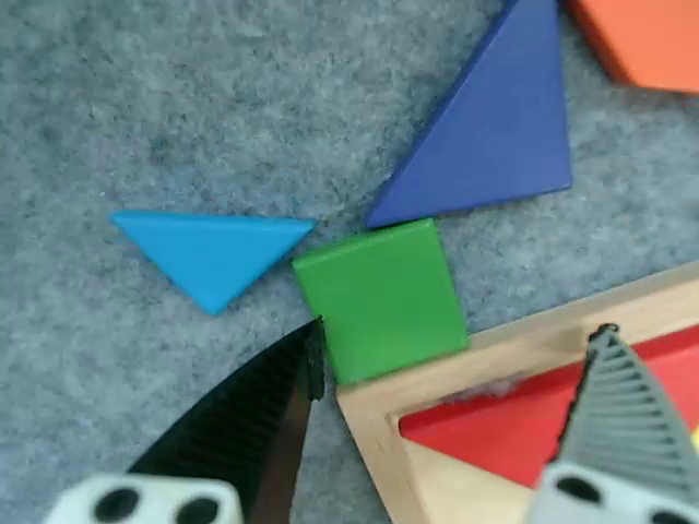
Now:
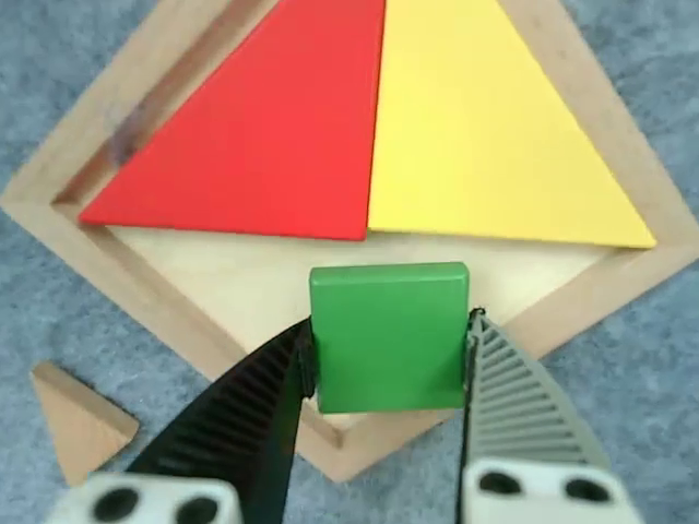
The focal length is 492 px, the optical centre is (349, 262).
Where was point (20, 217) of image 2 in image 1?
[348, 411]
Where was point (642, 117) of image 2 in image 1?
out of view
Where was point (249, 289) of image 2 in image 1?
[479, 508]
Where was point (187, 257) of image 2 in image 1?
[446, 470]
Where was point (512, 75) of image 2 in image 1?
out of view
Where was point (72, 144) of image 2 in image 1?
[433, 377]
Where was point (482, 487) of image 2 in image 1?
on the gripper
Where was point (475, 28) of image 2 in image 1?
out of view
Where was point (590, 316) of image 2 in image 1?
out of view
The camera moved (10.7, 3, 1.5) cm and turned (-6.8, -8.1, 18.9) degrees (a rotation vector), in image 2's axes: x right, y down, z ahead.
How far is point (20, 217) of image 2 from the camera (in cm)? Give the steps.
Same point in image 1: (348, 411)
Lens distortion: small
Without the rotation = (348, 411) rotated by (6.8, 8.1, -18.9) degrees = (454, 333)
Shift in x = 454 − 20 = 434 px
Pixels from centre = 454 − 349 = 105 px
Depth = (focal length × move right − pixels from centre × move ahead) ÷ shift = (492 × 10.7 − 105 × 1.5) ÷ 434 = (5264.4 − 157.5) ÷ 434 = 5106.9 ÷ 434 = 11.8 cm
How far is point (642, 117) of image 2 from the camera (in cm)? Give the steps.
Same point in image 1: out of view, so can't triangulate
Depth by eye ≈ 11.4 cm
